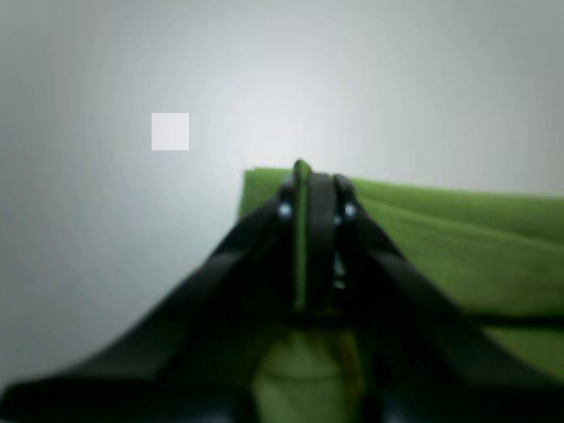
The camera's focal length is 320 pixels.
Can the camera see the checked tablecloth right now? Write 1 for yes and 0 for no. 0
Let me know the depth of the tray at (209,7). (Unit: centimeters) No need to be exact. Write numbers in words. no tray in view
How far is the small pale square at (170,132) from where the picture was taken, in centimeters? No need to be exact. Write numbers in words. sixteen centimetres
